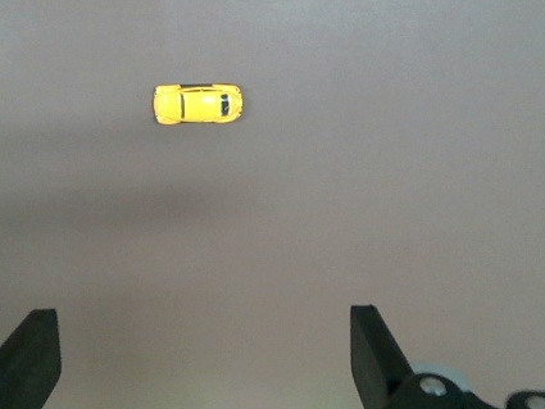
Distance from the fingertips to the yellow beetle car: 42.5 cm.
